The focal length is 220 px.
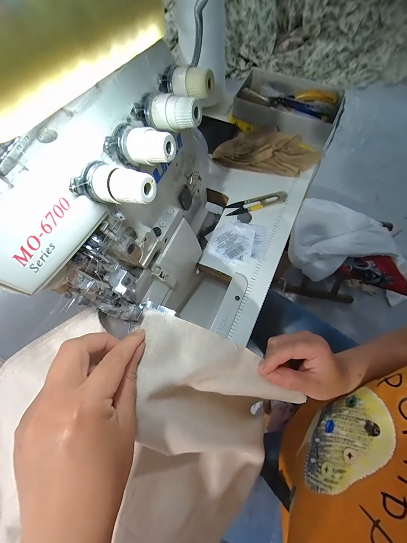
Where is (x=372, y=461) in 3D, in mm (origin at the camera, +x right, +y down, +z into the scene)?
(171, 192, 227)

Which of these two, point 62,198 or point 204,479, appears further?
point 204,479

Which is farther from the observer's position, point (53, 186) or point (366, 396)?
point (366, 396)

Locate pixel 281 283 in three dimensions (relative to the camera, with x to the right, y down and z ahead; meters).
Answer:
(0.384, 0.057, 1.099)

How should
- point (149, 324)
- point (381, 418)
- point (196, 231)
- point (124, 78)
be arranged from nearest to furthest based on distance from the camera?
1. point (124, 78)
2. point (149, 324)
3. point (381, 418)
4. point (196, 231)

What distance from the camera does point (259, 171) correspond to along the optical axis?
399mm

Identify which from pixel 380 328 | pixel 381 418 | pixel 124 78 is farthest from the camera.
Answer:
pixel 380 328

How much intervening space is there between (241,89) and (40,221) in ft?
1.455

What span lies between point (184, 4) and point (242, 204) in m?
0.301

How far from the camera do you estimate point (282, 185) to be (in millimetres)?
392

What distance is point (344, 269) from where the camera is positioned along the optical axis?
0.815m

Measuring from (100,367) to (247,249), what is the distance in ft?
0.829

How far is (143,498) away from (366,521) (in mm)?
214

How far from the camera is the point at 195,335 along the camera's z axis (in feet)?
0.727

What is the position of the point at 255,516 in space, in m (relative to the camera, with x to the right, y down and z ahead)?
(0.090, 0.424, 0.387)

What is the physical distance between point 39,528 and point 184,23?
1.880 ft

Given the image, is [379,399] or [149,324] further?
[379,399]

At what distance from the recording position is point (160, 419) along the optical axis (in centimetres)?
19.0

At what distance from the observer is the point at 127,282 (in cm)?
20.1

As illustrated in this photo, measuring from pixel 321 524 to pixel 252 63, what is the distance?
7.399 ft

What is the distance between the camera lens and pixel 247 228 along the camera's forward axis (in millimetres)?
355

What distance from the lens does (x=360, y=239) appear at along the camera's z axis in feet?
2.740

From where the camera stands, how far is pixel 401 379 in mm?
246
